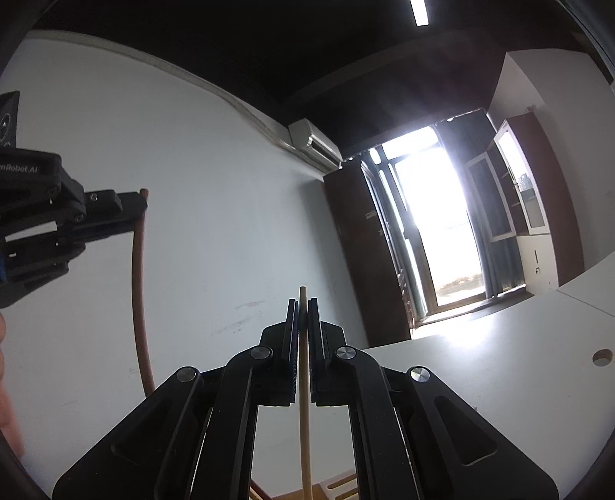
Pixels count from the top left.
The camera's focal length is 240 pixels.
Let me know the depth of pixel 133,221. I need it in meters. 0.115 m.
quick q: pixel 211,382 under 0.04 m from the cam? No.
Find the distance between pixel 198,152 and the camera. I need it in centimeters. 104.1 cm.
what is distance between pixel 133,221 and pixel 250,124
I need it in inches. 68.8 in.
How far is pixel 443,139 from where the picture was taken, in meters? 2.519 m.
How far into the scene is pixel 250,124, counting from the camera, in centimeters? 155.2 cm.
